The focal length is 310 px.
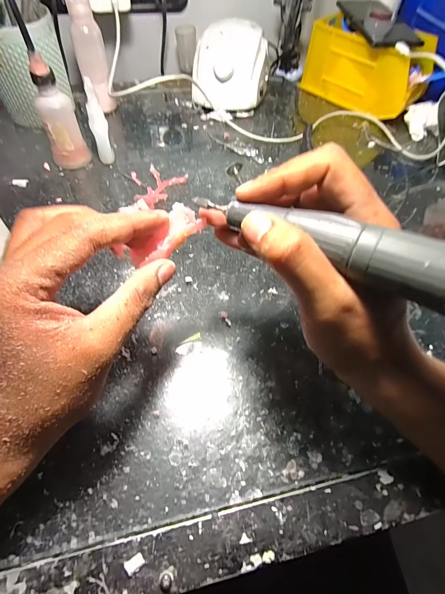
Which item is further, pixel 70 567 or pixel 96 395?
pixel 96 395

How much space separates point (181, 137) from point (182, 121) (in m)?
0.04

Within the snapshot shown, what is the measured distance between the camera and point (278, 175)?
15.7 centimetres

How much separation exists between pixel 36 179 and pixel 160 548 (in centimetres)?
38.2

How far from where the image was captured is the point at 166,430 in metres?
0.22

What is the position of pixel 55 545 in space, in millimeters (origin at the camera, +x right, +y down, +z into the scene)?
(-100, 150, 187)

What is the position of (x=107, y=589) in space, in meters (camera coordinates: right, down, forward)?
(-0.066, 0.167, 0.178)

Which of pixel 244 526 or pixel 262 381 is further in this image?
pixel 262 381

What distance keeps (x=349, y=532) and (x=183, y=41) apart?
61.0 cm

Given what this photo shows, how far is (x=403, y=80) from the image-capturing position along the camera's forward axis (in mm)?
420

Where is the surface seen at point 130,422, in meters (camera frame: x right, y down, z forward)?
(-0.067, 0.091, 0.225)

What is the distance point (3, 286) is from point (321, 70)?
1.818ft

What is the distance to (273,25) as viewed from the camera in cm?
50.5

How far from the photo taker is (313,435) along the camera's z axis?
0.747ft

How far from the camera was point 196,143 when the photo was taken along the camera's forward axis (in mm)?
422

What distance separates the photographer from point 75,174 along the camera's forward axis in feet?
1.23

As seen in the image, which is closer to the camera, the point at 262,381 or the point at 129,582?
the point at 129,582

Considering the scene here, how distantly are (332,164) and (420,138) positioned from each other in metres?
0.41

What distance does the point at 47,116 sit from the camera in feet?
1.08

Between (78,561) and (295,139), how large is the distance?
48.7cm

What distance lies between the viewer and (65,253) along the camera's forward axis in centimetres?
14.8

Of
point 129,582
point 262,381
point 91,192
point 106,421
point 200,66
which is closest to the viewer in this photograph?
point 129,582

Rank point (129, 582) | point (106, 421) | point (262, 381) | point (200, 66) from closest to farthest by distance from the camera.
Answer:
point (129, 582) → point (106, 421) → point (262, 381) → point (200, 66)
